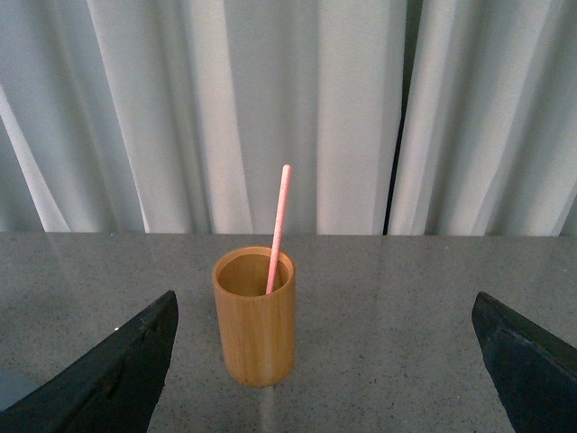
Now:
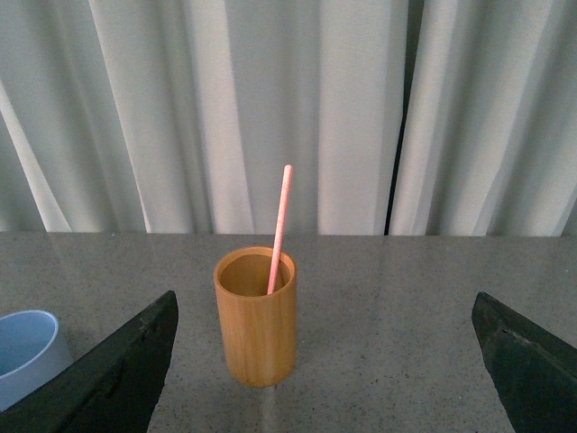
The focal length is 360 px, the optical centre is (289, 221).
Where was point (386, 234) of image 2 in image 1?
[385, 234]
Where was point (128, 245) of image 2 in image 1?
[127, 245]
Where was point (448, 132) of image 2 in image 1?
[447, 131]
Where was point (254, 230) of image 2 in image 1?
[253, 230]
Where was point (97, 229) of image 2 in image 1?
[96, 229]
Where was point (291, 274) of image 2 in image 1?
[290, 274]
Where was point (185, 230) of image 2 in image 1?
[184, 230]
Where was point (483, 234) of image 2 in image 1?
[482, 234]
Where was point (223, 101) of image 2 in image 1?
[221, 101]
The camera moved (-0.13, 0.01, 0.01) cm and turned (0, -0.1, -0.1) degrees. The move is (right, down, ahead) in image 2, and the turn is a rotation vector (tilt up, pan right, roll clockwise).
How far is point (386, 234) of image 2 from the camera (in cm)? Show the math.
Match in image 1: (385, 234)
Lens distortion: small
Without the rotation = (385, 234) rotated by (0, 0.1, 0.1) degrees = (386, 234)
Parallax in x = 386 − 386 = 0 px, too small to triangulate
Depth ≈ 67.5 cm
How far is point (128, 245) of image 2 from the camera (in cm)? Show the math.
Match in image 1: (127, 245)
Lens distortion: small
Without the rotation = (127, 245) rotated by (0, 0.1, 0.1) degrees = (128, 245)
Parallax in x = 128 − 128 = 0 px, too small to triangulate
Depth ≈ 62.9 cm
